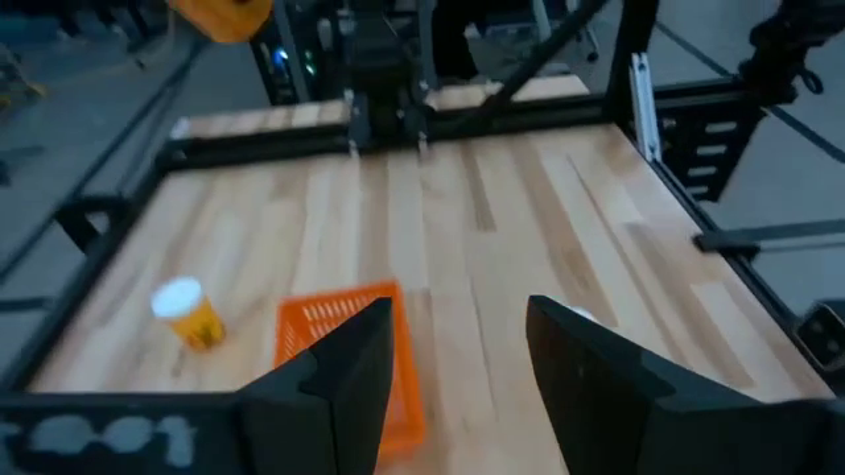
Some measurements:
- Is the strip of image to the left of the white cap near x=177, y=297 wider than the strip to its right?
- no
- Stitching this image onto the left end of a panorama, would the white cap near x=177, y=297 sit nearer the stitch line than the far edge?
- no
